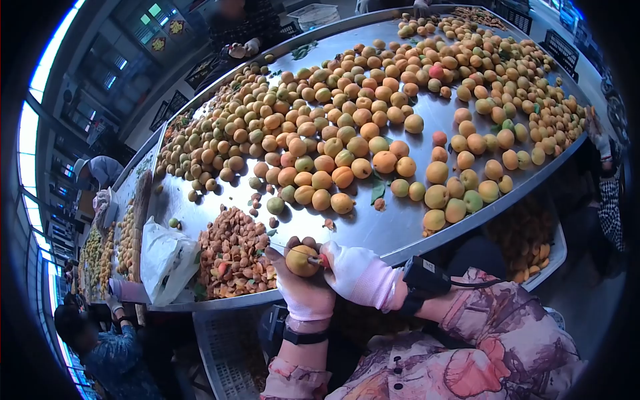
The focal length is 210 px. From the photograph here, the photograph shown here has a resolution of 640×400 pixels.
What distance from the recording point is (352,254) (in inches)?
11.07

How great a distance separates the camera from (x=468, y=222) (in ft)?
1.06

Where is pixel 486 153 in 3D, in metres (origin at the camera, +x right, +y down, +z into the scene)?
(0.432, -0.115, 0.407)

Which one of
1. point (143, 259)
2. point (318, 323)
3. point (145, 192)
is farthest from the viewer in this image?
point (145, 192)

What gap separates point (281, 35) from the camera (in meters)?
0.93

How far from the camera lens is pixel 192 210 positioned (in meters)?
0.64

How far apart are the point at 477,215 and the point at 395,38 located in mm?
838

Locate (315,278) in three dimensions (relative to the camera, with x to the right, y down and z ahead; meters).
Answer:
(-0.013, 0.126, 0.298)

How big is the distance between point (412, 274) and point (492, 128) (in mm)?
518

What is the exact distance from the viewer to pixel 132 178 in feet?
3.30

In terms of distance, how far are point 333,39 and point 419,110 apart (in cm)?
62.3

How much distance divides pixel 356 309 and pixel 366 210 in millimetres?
261

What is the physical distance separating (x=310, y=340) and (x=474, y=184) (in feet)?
1.47

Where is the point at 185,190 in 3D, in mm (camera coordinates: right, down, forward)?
(-559, -25, 694)

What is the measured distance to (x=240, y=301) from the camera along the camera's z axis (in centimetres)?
39.8

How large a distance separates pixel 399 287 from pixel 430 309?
5.9cm

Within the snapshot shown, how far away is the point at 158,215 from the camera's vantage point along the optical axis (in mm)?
698

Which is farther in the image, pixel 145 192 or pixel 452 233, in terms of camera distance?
pixel 145 192

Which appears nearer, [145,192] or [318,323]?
[318,323]

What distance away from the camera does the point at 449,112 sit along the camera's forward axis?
1.597 feet

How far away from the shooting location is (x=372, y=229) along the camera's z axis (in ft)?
1.43

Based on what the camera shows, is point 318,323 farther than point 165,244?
No

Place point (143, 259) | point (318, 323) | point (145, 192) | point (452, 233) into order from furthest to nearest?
1. point (145, 192)
2. point (143, 259)
3. point (452, 233)
4. point (318, 323)
